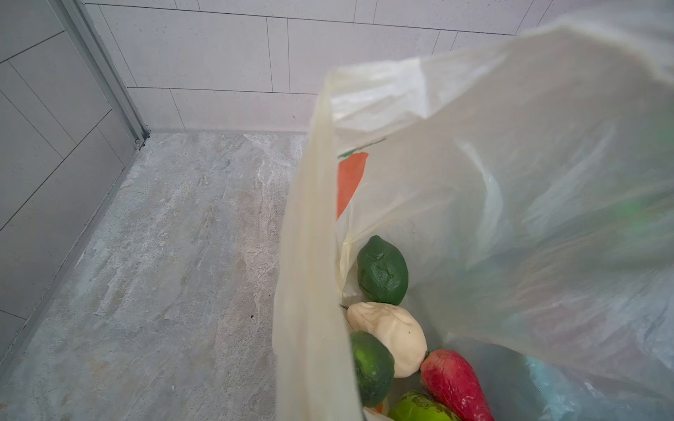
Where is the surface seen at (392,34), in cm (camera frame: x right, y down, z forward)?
(12.4, -33.7, 45.7)

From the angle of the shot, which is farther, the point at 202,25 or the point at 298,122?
the point at 298,122

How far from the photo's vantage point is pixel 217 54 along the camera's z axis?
1.558ft

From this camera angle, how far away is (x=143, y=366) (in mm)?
251

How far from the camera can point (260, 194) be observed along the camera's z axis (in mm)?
407

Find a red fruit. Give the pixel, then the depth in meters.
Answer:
[451, 386], 0.181 meters

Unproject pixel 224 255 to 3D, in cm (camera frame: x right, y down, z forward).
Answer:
(-14.8, 4.9, 33.4)

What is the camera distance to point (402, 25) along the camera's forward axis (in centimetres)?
45.0

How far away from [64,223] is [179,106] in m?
0.293

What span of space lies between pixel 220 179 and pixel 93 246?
0.194 m

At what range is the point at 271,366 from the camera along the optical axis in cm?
26.0

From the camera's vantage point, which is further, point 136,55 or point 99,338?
point 136,55

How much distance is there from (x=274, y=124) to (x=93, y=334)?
0.468m

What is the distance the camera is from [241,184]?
1.369 feet

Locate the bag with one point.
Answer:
[510, 181]

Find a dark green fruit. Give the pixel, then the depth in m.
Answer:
(382, 270), 0.246 m

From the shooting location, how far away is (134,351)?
0.848 ft

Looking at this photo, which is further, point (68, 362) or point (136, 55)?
point (136, 55)

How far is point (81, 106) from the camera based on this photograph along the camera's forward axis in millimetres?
362

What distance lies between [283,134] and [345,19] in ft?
0.761
